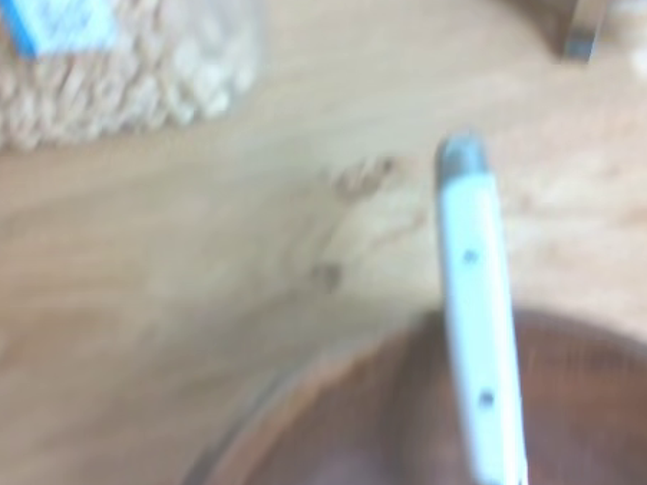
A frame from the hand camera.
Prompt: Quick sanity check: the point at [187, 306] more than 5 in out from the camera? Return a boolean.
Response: true

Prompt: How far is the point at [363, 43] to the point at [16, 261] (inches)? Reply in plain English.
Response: About 6.4 in apart.

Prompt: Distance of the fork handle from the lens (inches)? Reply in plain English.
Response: Maybe 7.7 in.

